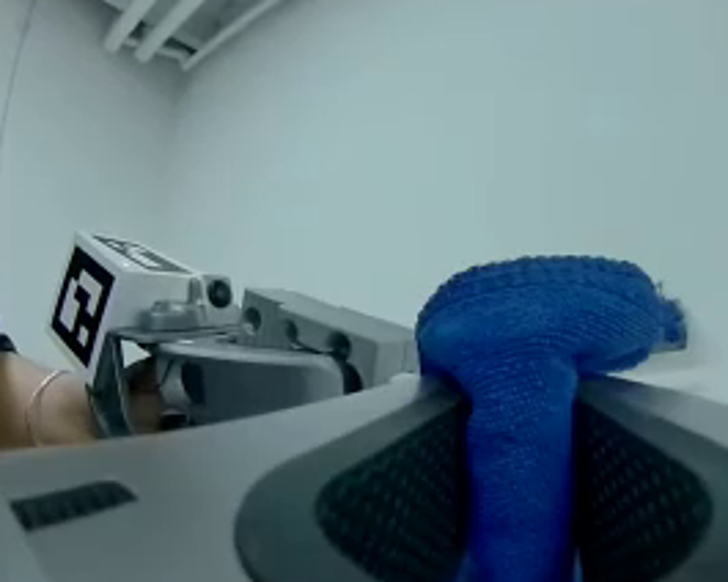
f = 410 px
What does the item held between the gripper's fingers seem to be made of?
It seems to be made of soft knitted or woven fabric.
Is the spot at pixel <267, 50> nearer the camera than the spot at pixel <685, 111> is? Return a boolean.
false
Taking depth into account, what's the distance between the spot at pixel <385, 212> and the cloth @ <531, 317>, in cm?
Around 108.5 centimetres, point to point.
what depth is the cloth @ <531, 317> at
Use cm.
9.0 centimetres.
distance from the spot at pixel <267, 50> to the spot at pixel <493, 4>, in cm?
I'd say 117.5 centimetres.
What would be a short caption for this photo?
Gripper holding blue fabric
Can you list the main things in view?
In view are a blue fabric item, the gripper's fingers, another grey device with a black-and-white marker cube, part of a person's arm, pale walls and some white pipes or beams overhead.
